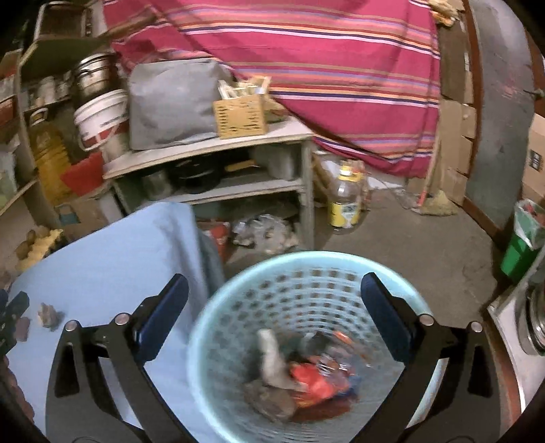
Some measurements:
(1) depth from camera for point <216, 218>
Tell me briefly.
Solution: Around 38.6 inches.
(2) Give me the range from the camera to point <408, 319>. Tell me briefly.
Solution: 2.5 inches.
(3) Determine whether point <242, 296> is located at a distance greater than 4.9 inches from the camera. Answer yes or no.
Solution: yes
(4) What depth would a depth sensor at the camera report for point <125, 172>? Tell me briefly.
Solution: Maybe 23.9 inches.
